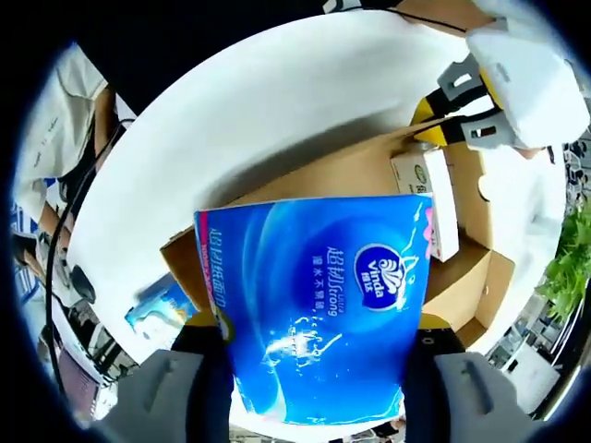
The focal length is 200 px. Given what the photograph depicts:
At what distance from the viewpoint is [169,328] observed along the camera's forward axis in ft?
0.538

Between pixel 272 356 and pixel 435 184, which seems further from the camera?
pixel 435 184

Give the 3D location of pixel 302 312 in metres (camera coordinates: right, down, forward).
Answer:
(-0.002, 0.029, 0.060)

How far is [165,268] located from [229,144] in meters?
0.183

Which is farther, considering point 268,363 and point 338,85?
point 338,85

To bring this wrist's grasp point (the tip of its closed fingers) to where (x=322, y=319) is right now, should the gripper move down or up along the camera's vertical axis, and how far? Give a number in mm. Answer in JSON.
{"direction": "up", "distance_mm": 24}

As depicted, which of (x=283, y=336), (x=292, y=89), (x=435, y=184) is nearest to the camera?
(x=283, y=336)

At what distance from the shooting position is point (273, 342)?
0.062 metres

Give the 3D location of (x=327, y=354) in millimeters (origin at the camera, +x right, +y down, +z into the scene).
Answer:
(7, 48, 61)

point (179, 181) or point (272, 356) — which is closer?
point (272, 356)

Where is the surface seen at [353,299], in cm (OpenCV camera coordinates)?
(1.4, 2.4, 5.9)

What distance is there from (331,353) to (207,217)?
0.068m

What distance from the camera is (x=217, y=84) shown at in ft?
0.539

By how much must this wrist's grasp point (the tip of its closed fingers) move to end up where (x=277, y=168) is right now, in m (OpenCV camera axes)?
(-0.045, -0.117, 0.071)

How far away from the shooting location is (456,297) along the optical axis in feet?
0.547

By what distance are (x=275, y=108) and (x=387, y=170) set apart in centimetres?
14.5

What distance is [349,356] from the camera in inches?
2.38

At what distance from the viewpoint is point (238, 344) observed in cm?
6.4

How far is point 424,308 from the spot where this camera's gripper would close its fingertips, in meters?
0.111

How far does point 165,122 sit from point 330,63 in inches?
8.40

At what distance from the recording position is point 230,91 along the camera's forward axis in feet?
0.557

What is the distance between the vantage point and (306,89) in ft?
0.590

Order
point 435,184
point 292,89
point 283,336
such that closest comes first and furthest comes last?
point 283,336
point 435,184
point 292,89

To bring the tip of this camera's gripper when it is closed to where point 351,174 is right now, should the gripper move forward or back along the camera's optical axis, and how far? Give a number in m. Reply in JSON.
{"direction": "forward", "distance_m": 0.079}

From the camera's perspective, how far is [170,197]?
0.190m

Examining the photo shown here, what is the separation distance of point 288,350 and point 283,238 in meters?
0.042

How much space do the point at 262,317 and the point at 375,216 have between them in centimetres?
5.1
